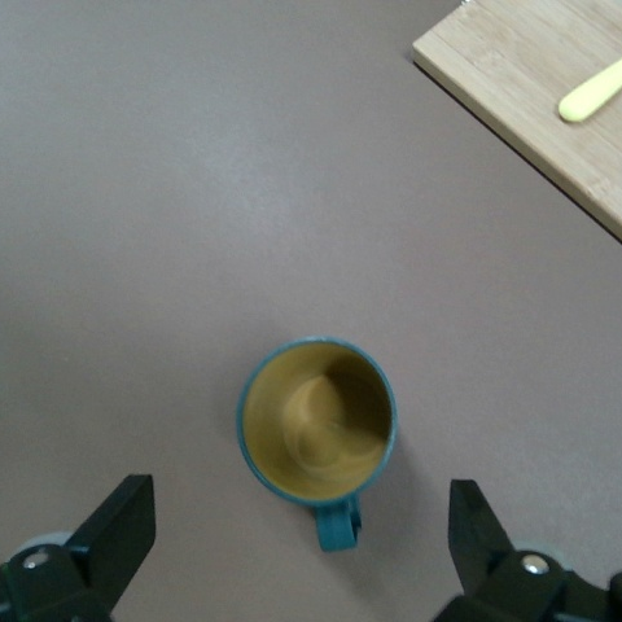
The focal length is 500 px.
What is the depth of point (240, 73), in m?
0.43
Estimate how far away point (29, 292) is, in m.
0.40
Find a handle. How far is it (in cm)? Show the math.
Pixel: (337, 521)
Endpoints: (335, 503), (342, 548)
Apparent span = √((342 - 335)² + (548 - 503)²) = 46 px
Actual span ≈ 2.2 cm
Distance from the camera = focal length · actual span / apparent span = 500 · 2.2 / 46 = 23.9 cm
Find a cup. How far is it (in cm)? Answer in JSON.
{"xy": [318, 408], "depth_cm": 34.5}
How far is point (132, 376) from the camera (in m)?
0.37
